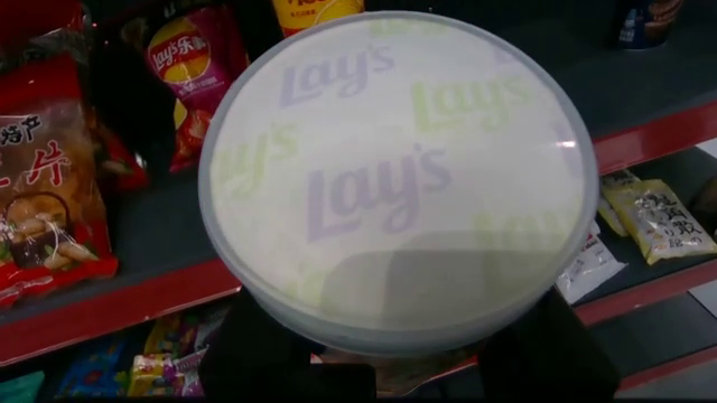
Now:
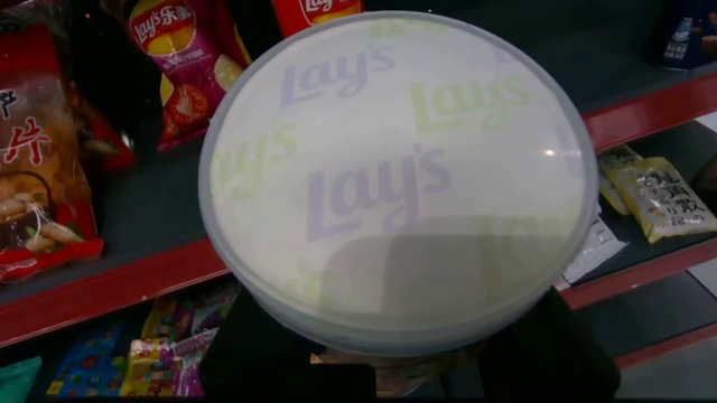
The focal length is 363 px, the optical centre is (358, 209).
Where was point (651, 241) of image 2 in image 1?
[650, 262]
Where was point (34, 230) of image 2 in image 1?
[52, 248]
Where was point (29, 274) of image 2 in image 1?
[45, 292]
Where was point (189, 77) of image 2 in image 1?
[202, 103]
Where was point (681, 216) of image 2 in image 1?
[679, 238]
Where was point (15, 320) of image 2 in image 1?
[29, 336]
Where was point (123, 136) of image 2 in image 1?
[137, 156]
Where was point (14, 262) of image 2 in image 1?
[30, 279]
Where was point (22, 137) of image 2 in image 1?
[44, 159]
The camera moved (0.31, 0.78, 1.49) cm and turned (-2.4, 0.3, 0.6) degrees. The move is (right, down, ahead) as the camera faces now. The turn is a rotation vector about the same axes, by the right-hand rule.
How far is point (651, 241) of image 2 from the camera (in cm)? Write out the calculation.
Same point in image 1: (650, 262)
Lens distortion: small
Corrected for the turn = (650, 262) rotated by (2.4, -0.3, -0.6) degrees = (646, 243)
Shift in x = 646 - 651 = -5 px, too small to triangulate
Depth by eye ~ 67.7 cm
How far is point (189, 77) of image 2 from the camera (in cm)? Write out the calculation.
Same point in image 1: (202, 103)
Lens distortion: small
Corrected for the turn = (202, 103) rotated by (2.4, -0.3, -0.6) degrees = (196, 88)
Shift in y = 88 - 77 = 11 px
Pixels from centre = 88 - 209 = -121 px
Depth = (focal length * move down - pixels from centre * move ahead) / shift = (363 * 0.78 - (-121) * 1.49) / 11 = (283.14 - (-180.29)) / 11 = 463.43 / 11 = 42.1 cm
